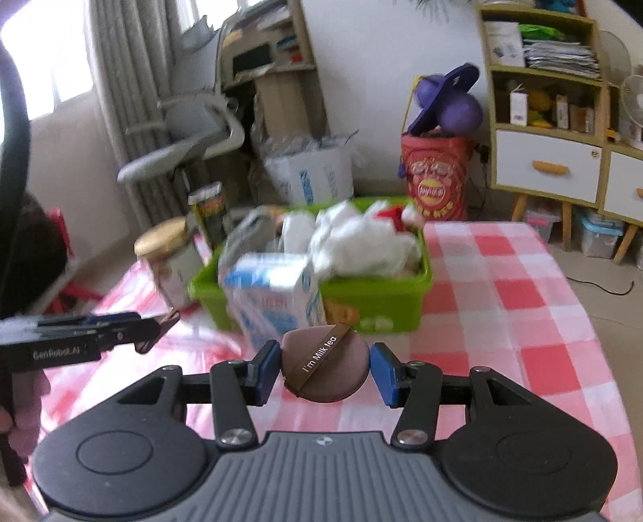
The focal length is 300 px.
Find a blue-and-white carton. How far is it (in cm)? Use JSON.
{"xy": [277, 297], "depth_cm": 21.7}
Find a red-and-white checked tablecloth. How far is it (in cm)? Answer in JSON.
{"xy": [502, 289], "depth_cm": 30.6}
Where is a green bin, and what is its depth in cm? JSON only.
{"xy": [374, 289], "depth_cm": 25.5}
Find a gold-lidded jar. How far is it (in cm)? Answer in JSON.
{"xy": [169, 257], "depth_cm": 34.7}
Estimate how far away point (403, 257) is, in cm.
27.2
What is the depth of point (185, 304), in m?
0.387
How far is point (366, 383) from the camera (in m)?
0.249
